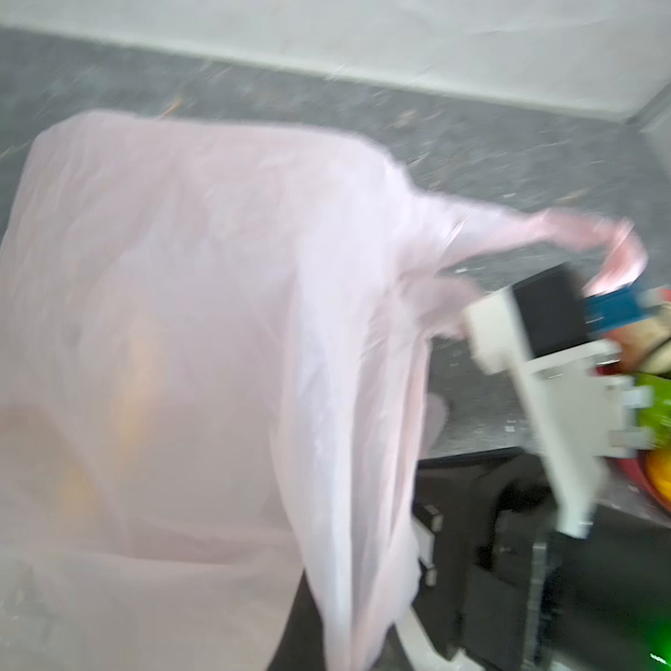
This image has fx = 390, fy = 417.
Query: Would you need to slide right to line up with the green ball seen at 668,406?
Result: yes
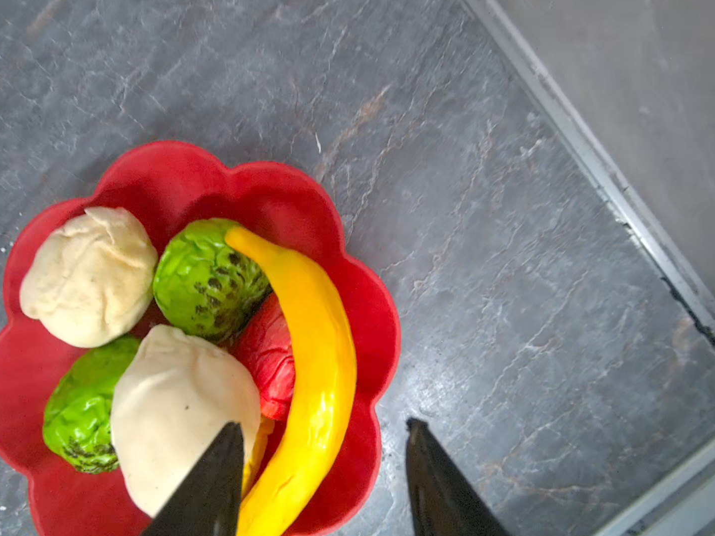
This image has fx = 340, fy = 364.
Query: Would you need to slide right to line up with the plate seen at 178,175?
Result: no
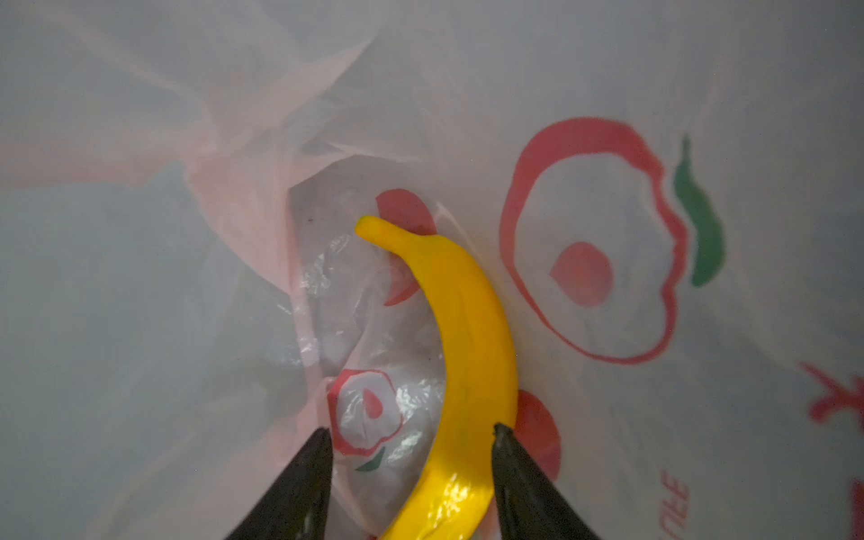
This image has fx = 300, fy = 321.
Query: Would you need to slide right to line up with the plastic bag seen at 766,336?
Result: yes
